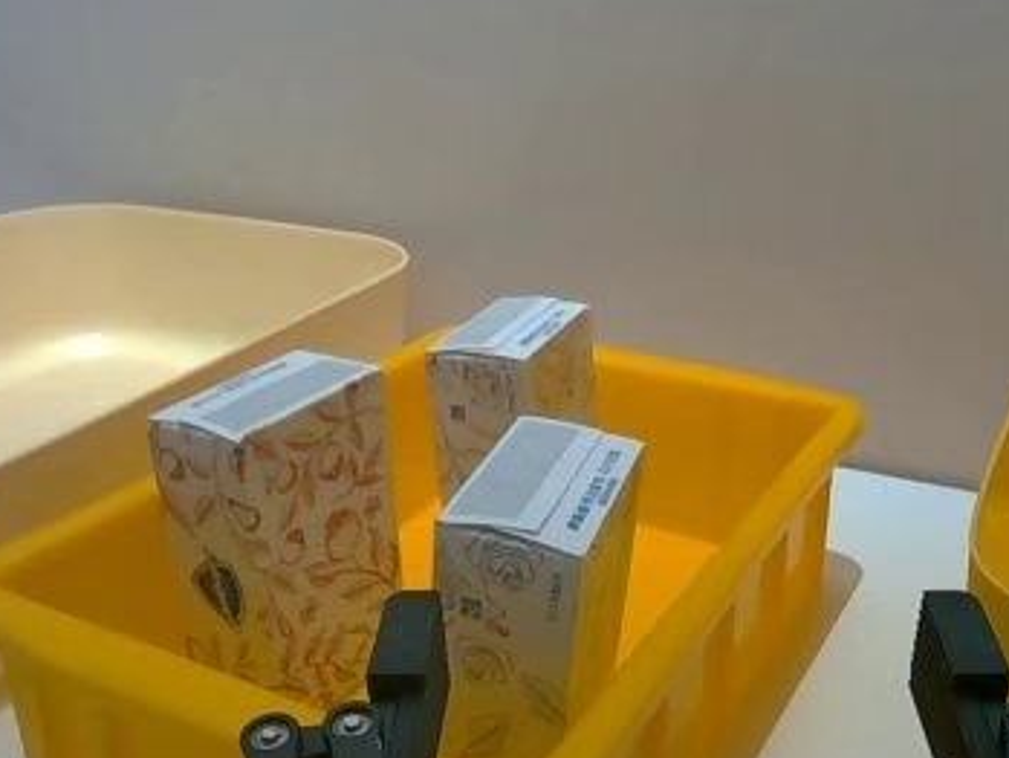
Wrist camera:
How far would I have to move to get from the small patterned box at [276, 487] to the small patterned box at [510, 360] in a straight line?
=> About 8.2 centimeters
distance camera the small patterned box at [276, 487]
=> About 30.8 centimeters
